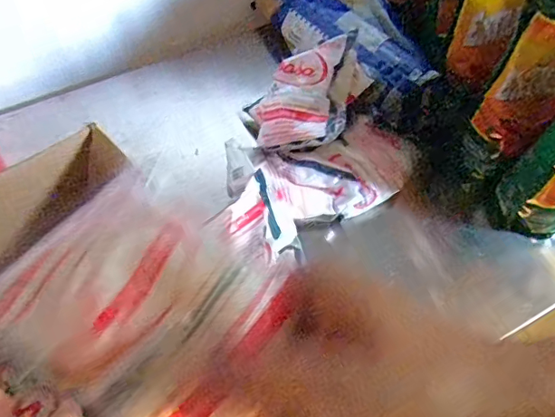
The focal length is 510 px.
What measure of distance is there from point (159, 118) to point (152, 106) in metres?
0.03

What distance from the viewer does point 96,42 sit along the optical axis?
2.192ft

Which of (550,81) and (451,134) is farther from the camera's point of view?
(451,134)

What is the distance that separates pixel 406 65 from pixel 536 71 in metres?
0.14

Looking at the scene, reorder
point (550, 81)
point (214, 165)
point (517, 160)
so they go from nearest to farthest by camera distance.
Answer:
point (550, 81)
point (517, 160)
point (214, 165)

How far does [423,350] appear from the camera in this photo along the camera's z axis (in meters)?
0.75

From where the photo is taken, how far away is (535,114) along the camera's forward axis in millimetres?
484

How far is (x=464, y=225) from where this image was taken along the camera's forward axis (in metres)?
0.64

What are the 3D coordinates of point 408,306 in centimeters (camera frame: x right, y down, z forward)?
(19.2, 14.4, 74.5)

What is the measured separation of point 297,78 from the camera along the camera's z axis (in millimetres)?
545

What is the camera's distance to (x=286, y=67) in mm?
548

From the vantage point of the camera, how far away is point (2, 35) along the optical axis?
0.66m

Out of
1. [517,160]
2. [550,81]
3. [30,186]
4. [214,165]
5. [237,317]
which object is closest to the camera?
[237,317]

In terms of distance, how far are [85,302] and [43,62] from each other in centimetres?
55.3

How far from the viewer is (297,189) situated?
0.54 metres

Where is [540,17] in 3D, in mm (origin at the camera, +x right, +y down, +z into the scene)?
(215, -155, 415)

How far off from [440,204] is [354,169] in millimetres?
157

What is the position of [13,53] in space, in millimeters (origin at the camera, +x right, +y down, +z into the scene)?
(-341, -199, 657)

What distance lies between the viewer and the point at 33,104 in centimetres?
66.2

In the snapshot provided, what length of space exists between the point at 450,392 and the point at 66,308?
26.04 inches

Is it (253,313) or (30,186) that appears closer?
(253,313)

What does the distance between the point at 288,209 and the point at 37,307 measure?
1.126 feet
